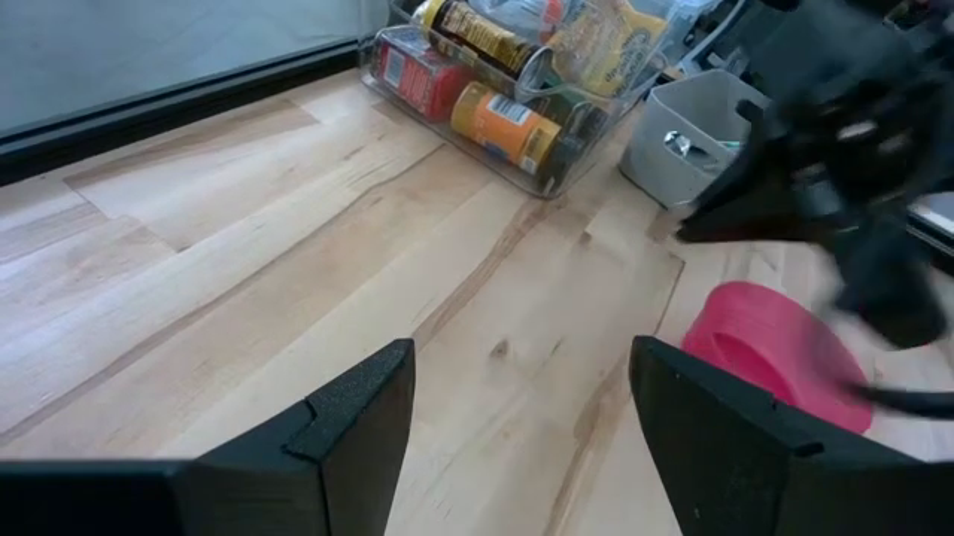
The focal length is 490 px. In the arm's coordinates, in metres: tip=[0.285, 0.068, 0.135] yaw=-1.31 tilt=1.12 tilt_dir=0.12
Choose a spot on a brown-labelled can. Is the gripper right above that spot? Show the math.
Brown-labelled can: at (485, 42)
Spot straight below the gripper: below the image
Error right in the image ≈ 0.010 m
Error up in the image ≈ 0.345 m
Image right, in the arm's axes = (cos(yaw), sin(yaw)) = (cos(-1.31), sin(-1.31)) = (0.258, -0.966)
Image up, in the arm's axes = (-sin(yaw), cos(yaw)) = (0.966, 0.258)
Move = error right * image right + error up * image up = 0.010 * (0.258, -0.966) + 0.345 * (0.966, 0.258) = (0.336, 0.079) m
Goal = tip + move = (0.285, 0.068) + (0.336, 0.079) = (0.621, 0.147) m
Length of the move = sqrt(0.336^2 + 0.079^2) = 0.345 m
Lined up (within 0.02 m)? 0.345 >= 0.02, so no
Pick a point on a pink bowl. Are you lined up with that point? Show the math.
Pink bowl: at (753, 335)
Spot straight below the gripper: below the image
Error right in the image ≈ 0.251 m
Error up in the image ≈ 0.158 m
Image right, in the arm's axes = (cos(yaw), sin(yaw)) = (cos(-1.31), sin(-1.31)) = (0.258, -0.966)
Image up, in the arm's axes = (-sin(yaw), cos(yaw)) = (0.966, 0.258)
Move = error right * image right + error up * image up = 0.251 * (0.258, -0.966) + 0.158 * (0.966, 0.258) = (0.217, -0.202) m
Goal = tip + move = (0.285, 0.068) + (0.217, -0.202) = (0.502, -0.134) m
Length of the move = sqrt(0.217^2 + (-0.202)^2) = 0.296 m
Lined up (within 0.02 m)? 0.296 >= 0.02, so no
